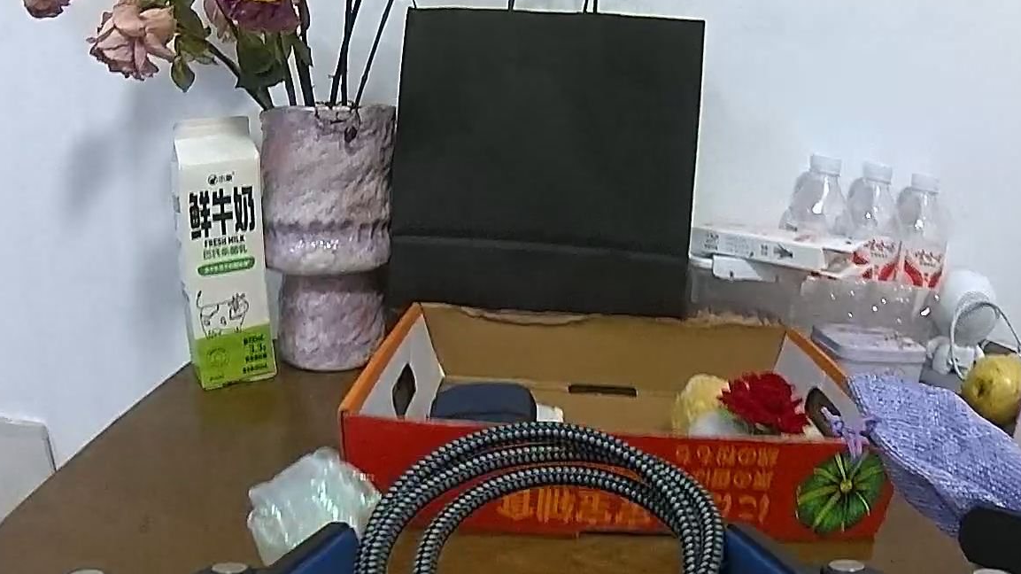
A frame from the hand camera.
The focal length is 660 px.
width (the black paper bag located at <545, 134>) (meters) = 0.247
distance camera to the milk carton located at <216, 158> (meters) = 0.480
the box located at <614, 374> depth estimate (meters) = 0.565
